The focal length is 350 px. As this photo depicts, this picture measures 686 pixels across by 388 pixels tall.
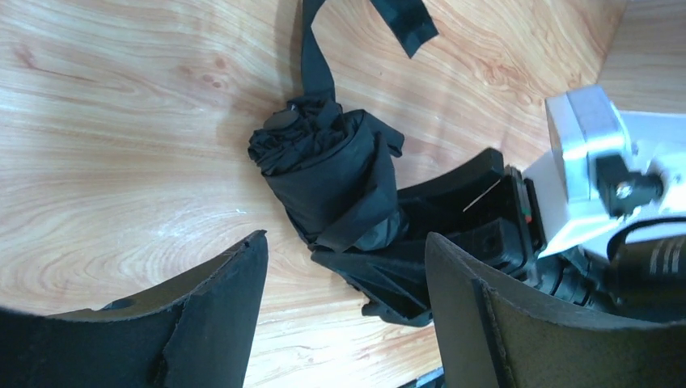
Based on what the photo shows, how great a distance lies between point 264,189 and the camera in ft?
0.727

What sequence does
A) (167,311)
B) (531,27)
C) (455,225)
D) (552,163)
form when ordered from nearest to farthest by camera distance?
(167,311), (552,163), (455,225), (531,27)

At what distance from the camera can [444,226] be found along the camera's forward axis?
0.232 metres

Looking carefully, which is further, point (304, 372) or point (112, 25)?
point (304, 372)

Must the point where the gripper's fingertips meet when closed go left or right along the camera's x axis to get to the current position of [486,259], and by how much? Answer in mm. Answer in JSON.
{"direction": "right", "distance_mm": 67}

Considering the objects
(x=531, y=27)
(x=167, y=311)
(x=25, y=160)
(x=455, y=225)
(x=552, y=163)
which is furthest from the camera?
(x=531, y=27)

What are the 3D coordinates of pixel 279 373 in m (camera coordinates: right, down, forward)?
(-0.054, 0.136, 0.269)

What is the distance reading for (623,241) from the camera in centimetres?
19.8

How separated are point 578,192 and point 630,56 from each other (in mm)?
606

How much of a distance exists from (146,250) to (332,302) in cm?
15.2

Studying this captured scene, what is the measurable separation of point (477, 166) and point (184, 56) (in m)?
0.172

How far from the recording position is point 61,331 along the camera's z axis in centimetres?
4.3

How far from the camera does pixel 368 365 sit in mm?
347

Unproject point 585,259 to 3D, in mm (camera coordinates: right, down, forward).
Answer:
(142, 37, 209)

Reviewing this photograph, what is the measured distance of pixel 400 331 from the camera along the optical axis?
14.57 inches

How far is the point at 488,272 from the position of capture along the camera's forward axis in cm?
10.1

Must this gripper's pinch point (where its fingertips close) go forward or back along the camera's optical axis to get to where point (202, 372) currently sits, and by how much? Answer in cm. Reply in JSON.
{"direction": "back", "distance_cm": 6.7}

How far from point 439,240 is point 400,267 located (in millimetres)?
76

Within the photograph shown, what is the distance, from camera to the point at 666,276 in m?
0.171

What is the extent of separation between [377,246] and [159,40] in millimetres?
155

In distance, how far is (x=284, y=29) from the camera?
204mm

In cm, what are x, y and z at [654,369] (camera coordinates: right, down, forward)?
(3.8, 2.1, 4.3)

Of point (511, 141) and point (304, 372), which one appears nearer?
point (304, 372)

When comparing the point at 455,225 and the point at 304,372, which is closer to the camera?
the point at 455,225

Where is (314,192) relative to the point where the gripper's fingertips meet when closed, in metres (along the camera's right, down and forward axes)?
(-0.017, -0.020, 0.037)

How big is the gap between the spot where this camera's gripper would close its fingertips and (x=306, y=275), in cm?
12.4

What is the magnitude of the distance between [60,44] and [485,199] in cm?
22.2
